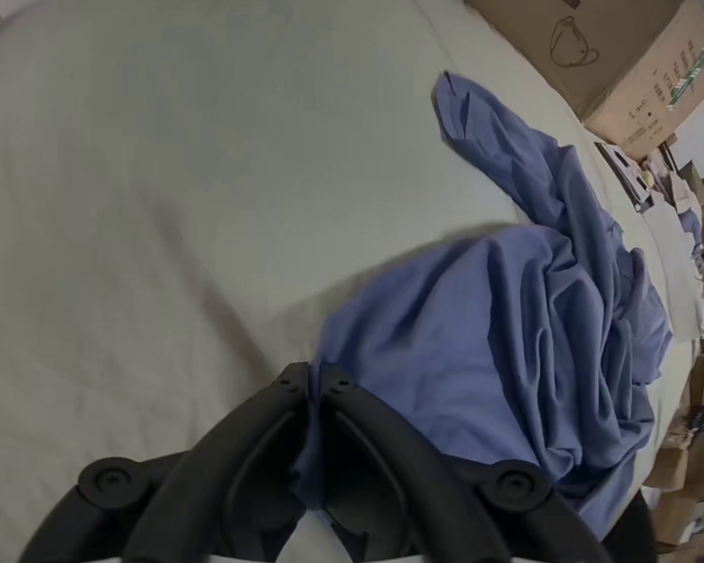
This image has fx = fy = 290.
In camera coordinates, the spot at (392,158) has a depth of 19.0 centimetres.
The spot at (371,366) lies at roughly 13.2 centimetres from the camera.
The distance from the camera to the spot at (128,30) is 16.2 centimetres.
